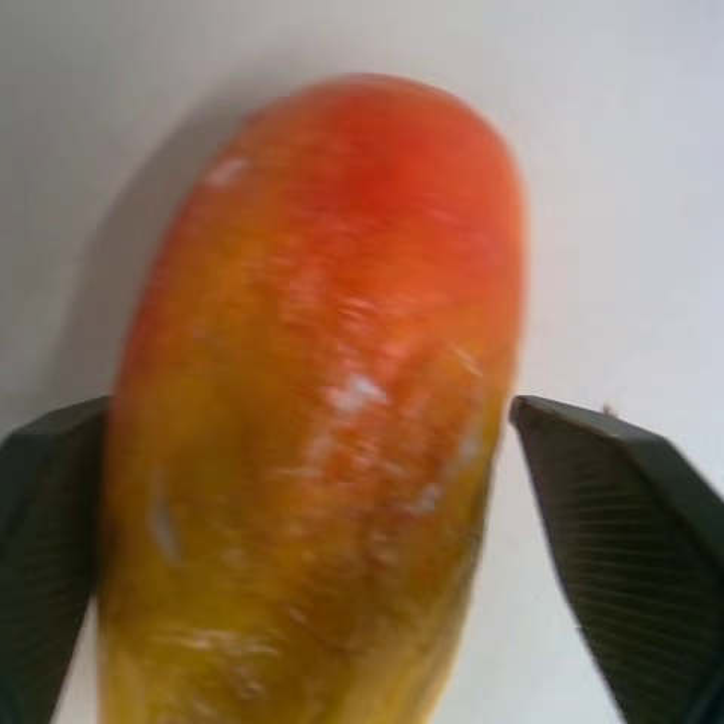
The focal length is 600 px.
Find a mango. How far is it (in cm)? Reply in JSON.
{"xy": [314, 377], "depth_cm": 6.4}
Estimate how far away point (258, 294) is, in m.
0.07
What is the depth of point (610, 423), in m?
0.08
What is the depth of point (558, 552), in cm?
8.4
